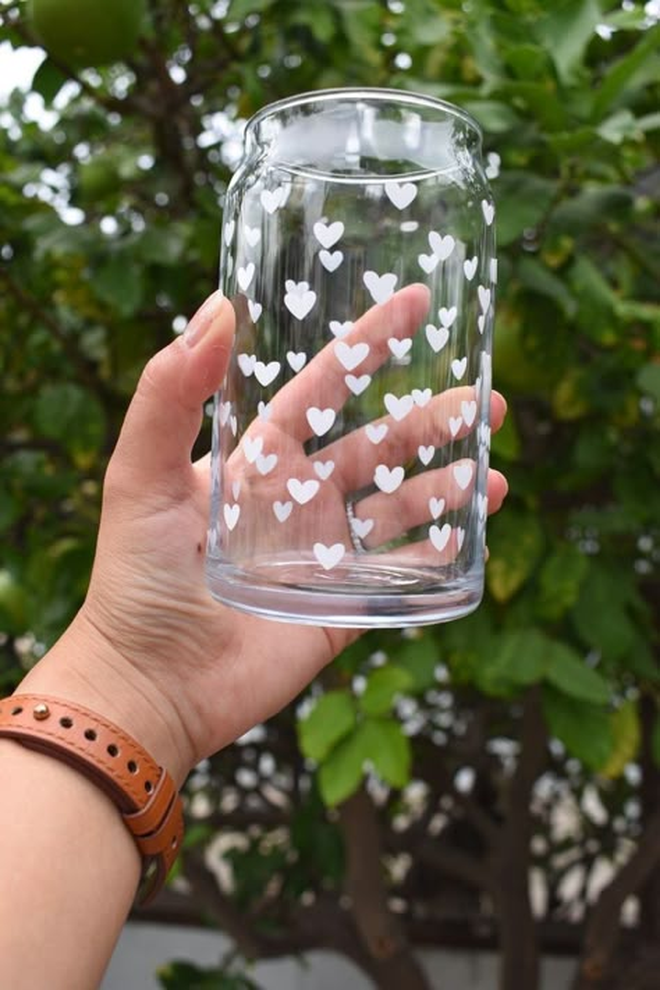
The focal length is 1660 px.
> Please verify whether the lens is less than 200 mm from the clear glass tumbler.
no
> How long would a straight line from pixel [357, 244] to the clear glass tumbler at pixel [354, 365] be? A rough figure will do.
about 31 mm
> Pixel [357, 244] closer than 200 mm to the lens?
no
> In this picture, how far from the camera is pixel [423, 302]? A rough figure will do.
about 423 mm
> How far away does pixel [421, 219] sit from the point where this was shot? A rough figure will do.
about 432 mm
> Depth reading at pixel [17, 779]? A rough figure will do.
about 426 mm
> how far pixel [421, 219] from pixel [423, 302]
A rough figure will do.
about 24 mm
